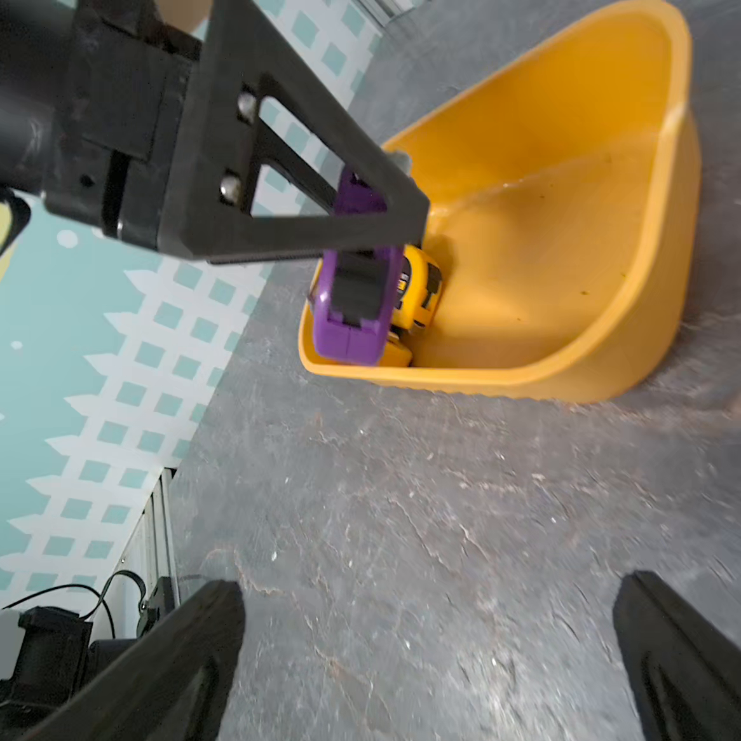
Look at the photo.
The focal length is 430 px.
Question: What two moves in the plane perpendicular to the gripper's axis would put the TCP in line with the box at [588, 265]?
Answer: Right: 8 centimetres, up: 3 centimetres

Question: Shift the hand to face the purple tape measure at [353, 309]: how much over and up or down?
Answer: Left: 3 centimetres, up: 3 centimetres

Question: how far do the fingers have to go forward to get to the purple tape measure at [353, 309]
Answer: 10 centimetres

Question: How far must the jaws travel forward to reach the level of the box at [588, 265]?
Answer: 17 centimetres

